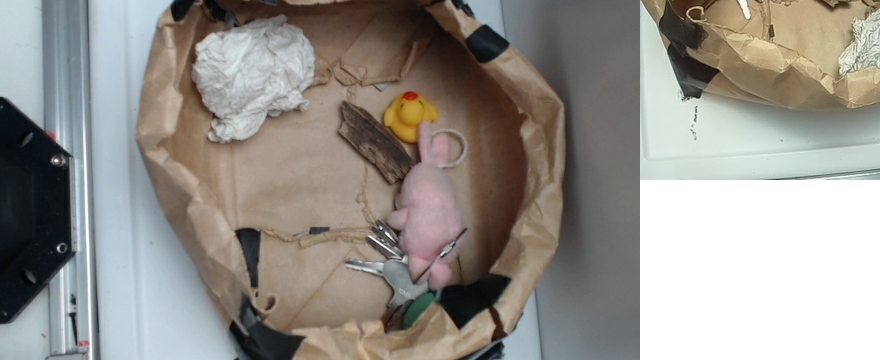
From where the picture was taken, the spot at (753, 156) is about 11.0 inches away.
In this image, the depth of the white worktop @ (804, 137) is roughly 10.9 inches.
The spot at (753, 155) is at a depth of 11.0 inches.
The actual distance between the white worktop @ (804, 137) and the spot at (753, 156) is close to 2.2 inches.
